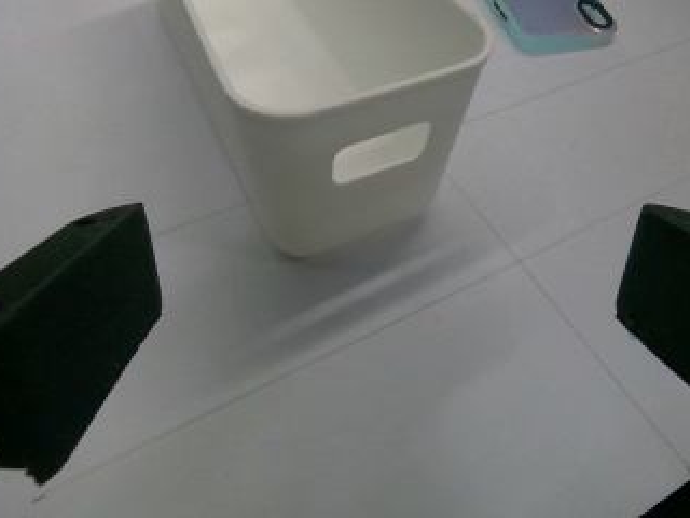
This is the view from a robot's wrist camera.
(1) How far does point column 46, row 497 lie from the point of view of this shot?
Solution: 170 mm
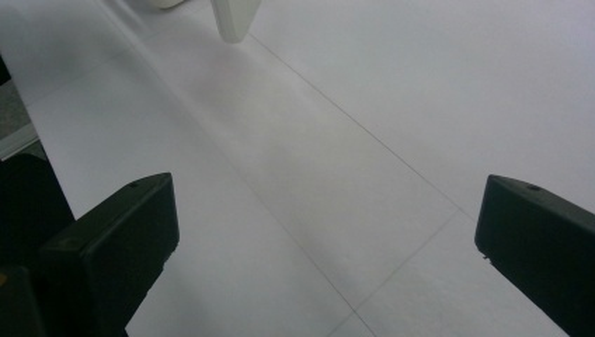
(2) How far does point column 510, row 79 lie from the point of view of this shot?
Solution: 240 mm
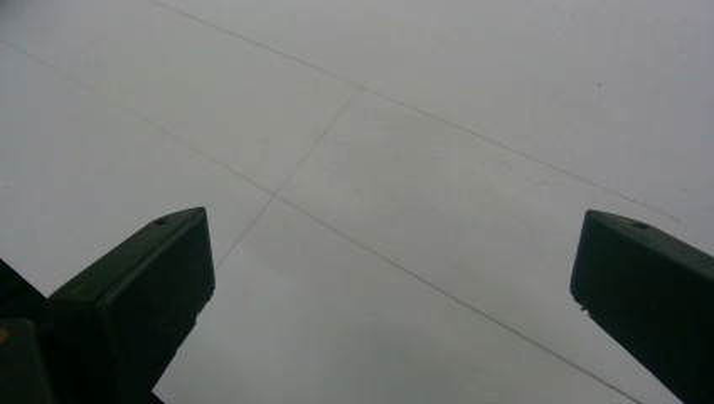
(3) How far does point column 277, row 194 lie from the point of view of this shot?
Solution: 209 mm
